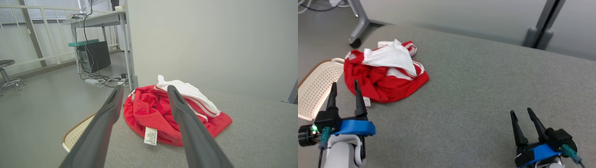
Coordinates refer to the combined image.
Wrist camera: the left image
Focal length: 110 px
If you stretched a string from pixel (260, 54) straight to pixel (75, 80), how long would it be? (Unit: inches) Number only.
80.6
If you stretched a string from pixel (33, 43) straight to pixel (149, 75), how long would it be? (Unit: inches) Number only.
87.1
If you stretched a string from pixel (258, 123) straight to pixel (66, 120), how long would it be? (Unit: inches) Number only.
47.1
